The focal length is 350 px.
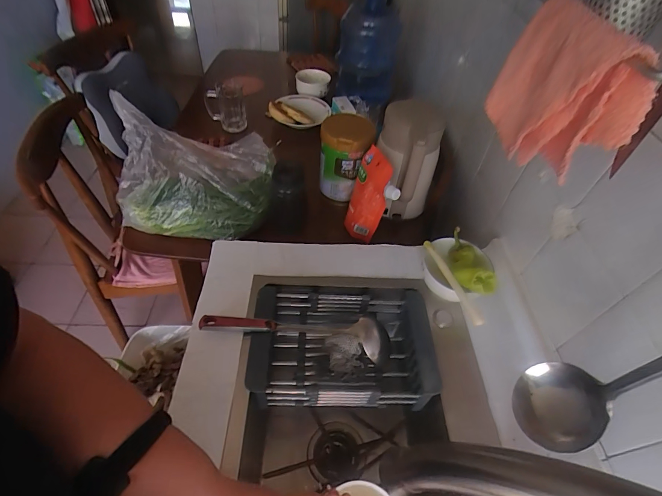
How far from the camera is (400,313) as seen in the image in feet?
2.47

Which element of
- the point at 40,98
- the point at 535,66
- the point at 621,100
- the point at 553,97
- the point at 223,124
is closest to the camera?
the point at 621,100

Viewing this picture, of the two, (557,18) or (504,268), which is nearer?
(557,18)

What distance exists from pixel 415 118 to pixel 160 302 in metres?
1.44

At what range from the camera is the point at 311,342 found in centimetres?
69.4

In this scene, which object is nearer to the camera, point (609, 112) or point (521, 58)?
point (609, 112)

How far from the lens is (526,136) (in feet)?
1.40

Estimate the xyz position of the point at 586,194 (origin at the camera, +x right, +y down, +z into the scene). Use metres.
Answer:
(0.391, -0.083, 0.537)

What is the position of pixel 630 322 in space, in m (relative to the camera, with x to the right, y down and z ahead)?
(0.400, 0.099, 0.468)

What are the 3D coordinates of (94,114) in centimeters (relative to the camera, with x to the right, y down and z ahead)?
(-95.1, -53.8, 141.0)

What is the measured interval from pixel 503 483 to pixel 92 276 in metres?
1.31

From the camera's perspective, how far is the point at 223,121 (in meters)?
1.09

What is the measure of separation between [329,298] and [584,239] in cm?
44.2

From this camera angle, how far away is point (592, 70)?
32.3 cm

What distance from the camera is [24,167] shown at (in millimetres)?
815

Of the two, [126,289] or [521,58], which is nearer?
[521,58]

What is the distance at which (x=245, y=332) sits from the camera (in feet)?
1.96

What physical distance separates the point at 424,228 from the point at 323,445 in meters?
0.62

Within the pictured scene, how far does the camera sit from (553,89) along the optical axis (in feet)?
1.25

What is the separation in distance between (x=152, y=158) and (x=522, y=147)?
68.5cm

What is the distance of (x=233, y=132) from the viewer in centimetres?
114.1

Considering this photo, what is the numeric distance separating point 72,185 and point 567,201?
1.37m

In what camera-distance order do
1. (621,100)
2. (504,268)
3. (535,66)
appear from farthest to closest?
(504,268)
(535,66)
(621,100)
